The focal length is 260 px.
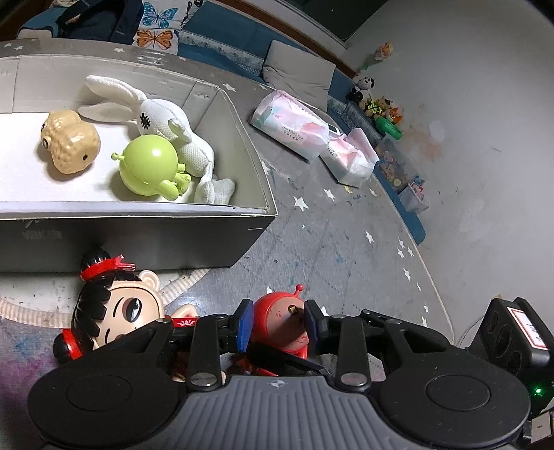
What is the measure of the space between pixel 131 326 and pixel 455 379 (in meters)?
0.128

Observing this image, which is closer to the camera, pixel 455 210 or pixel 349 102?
pixel 455 210

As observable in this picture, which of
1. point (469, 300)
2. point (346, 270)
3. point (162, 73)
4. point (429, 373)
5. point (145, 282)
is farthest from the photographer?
point (469, 300)

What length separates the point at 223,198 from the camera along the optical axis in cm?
20.5

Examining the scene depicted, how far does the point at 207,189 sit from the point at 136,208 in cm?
9.0

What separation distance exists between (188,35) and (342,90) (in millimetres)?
1475

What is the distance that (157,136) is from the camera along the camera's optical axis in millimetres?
180

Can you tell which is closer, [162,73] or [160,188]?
[160,188]

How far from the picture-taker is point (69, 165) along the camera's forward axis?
0.142 m

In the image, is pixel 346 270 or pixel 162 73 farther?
pixel 346 270

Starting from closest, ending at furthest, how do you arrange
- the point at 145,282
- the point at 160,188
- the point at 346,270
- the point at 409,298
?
the point at 145,282 → the point at 160,188 → the point at 346,270 → the point at 409,298

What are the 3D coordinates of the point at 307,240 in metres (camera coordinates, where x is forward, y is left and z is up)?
(0.303, -0.033, 0.003)

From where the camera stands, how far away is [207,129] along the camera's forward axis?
0.863 ft

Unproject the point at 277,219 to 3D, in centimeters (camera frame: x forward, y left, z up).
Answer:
(29.1, 0.2, 2.7)

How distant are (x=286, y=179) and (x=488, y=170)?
1.954 m

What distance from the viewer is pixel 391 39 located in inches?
72.51

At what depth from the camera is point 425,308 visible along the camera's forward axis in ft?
1.353

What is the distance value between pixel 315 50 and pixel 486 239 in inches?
89.17

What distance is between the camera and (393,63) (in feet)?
6.192

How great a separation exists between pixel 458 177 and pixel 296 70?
4.910 ft

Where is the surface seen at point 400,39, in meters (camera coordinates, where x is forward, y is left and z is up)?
(1.764, -1.226, 2.065)

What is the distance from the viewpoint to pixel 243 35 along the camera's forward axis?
1375 mm

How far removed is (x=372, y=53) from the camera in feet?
6.705
